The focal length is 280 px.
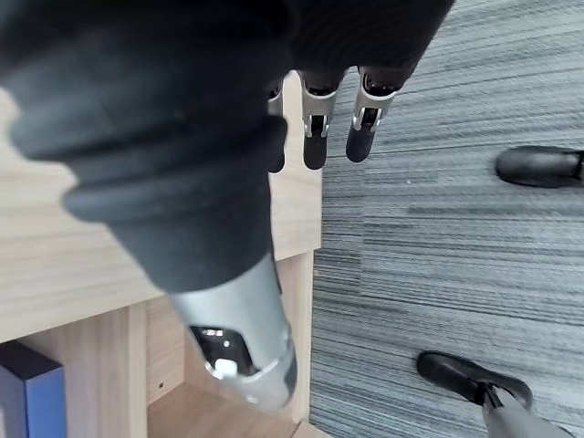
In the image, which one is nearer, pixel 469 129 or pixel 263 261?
pixel 263 261

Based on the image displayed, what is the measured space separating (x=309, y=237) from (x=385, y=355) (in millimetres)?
307

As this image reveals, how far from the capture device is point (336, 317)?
647 millimetres

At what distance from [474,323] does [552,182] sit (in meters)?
0.285

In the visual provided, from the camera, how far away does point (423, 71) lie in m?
0.553

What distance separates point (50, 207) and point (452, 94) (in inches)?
25.38

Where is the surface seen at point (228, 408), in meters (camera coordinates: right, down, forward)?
(-0.132, 0.418, 0.633)

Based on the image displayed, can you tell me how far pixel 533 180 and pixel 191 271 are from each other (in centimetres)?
61.6

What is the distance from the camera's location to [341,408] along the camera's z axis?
643 mm

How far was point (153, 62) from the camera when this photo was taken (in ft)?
0.140

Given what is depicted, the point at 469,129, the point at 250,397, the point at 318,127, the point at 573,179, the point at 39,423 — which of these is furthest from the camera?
the point at 469,129

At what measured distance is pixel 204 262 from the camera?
0.062 metres

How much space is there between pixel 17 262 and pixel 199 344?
182mm

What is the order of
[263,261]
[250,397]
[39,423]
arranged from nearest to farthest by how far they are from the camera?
1. [263,261]
2. [250,397]
3. [39,423]

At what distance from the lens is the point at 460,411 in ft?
1.771

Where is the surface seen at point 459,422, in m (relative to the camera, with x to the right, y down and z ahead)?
(0.347, 0.389, 0.540)

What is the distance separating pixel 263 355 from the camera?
83mm

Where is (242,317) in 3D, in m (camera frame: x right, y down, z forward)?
(-0.011, 0.024, 0.073)

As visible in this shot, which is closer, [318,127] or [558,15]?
[318,127]

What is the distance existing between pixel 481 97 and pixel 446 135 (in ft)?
0.280

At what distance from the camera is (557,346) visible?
0.470m

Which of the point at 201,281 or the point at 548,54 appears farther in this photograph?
the point at 548,54

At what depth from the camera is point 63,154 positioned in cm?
4.9
